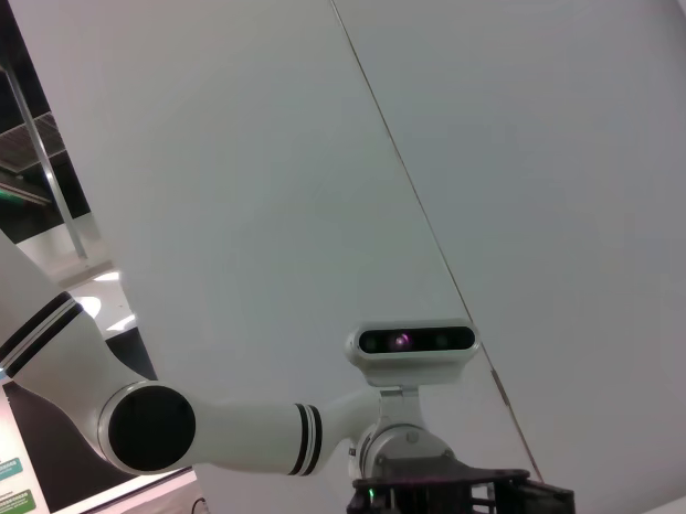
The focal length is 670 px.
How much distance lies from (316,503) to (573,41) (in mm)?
629

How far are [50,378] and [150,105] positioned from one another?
49.7 centimetres

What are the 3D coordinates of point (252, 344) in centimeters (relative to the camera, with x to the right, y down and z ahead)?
(-11.2, 10.9, 82.6)

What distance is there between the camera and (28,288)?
1.467ft

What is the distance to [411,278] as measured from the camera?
0.810 m

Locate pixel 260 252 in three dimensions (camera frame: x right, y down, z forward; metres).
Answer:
(-0.103, -0.006, 0.832)

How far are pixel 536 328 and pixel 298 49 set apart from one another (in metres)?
0.447

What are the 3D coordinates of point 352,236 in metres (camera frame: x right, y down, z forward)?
(0.012, -0.025, 0.820)

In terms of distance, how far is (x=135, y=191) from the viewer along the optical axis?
853mm

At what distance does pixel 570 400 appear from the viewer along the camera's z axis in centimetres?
78.1

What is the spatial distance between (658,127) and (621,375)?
293 mm

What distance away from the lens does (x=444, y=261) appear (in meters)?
0.809

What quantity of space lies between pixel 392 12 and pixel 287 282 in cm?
35.6

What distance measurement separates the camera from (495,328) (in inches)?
31.40

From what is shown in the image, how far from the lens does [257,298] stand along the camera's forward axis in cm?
82.9

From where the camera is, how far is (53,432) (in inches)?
86.66

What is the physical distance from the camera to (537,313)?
79.3 centimetres

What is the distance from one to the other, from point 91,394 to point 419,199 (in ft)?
1.558
